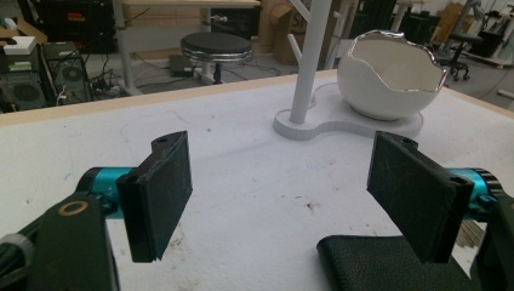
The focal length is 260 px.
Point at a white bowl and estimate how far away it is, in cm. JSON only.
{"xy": [392, 75], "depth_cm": 40.6}
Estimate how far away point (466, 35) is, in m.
2.808
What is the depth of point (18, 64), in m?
1.092
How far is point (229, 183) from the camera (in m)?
0.249
